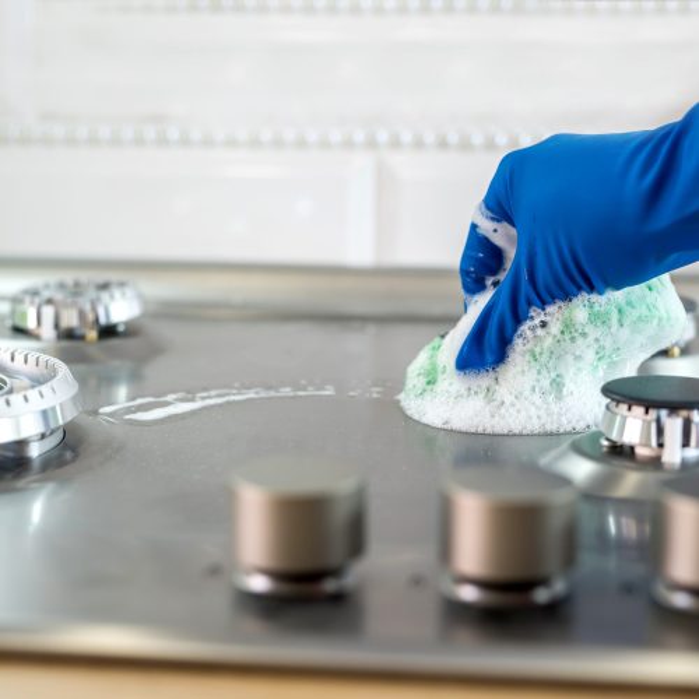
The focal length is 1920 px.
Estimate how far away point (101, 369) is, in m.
0.953
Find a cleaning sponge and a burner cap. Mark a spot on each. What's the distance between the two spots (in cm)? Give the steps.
Cleaning sponge: pixel (545, 364), depth ≈ 83.5 cm
Burner cap: pixel (76, 309), depth ≈ 102.1 cm
Gap in the image plane ≈ 23.3 cm
Depth gap = 102.1 - 83.5 = 18.6 cm
Total distance = sqrt(gap in the image plane^2 + depth gap^2) = sqrt(23.3^2 + 18.6^2) = 29.8 cm
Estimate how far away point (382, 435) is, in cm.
81.4
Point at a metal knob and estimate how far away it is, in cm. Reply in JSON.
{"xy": [297, 526], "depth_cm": 59.3}
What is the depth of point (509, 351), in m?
0.831
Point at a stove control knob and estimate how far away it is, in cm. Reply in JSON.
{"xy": [506, 536], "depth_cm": 58.7}
